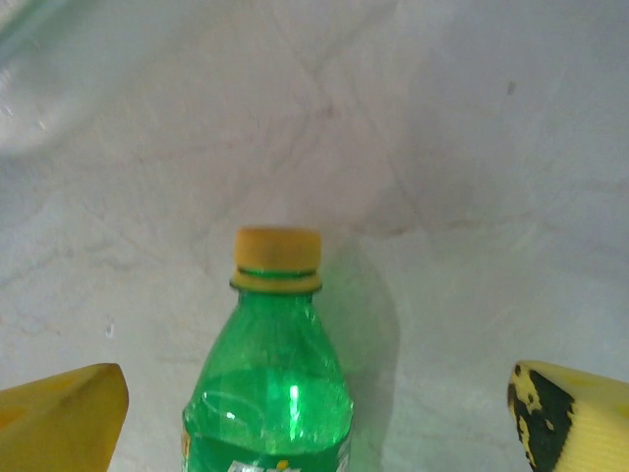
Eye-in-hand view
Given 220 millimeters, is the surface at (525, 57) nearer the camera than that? yes
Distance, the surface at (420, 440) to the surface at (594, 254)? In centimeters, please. 9.4 centimeters
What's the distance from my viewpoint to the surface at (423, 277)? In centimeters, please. 14.7 centimeters
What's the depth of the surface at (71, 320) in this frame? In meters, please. 0.213 meters
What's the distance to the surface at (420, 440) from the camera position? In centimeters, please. 15.3 centimeters
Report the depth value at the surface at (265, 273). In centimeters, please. 12.7 centimeters
